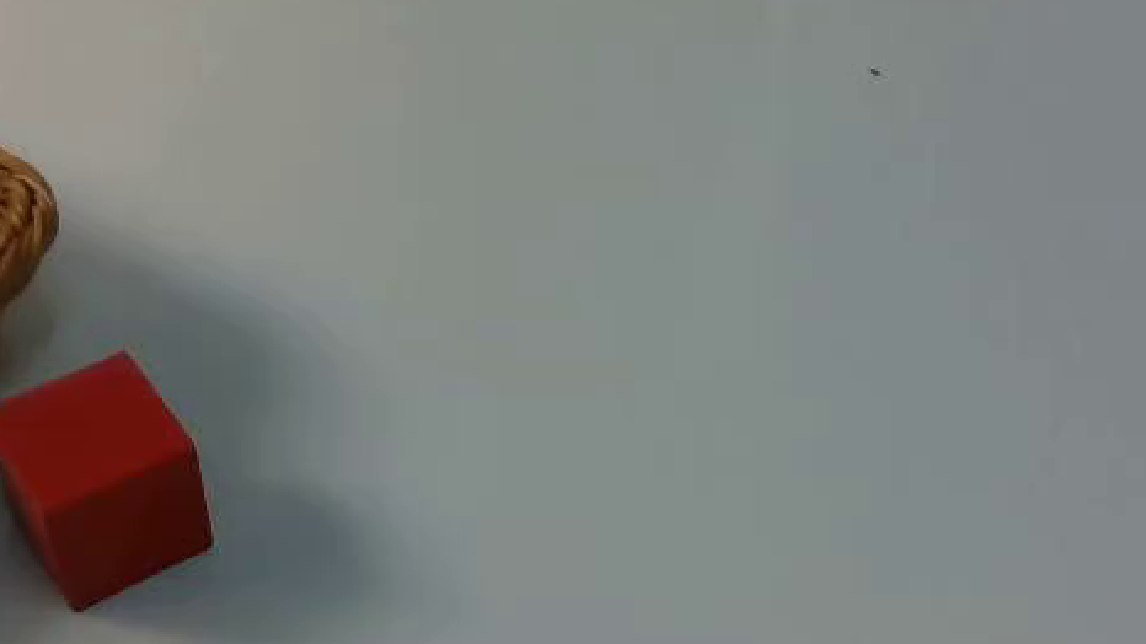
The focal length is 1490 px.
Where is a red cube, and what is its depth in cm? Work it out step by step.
Pixel: (99, 475)
Opposite edges: (55, 379), (151, 576)
Size in pixels = √((151 − 55)² + (576 − 379)²) = 219 px
True size ≈ 6.8 cm
Distance = focal length × true size / size in pixels = 1490 × 6.8 / 219 = 46.3 cm
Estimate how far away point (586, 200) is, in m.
0.61
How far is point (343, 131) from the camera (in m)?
0.64
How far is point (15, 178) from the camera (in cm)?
50.4
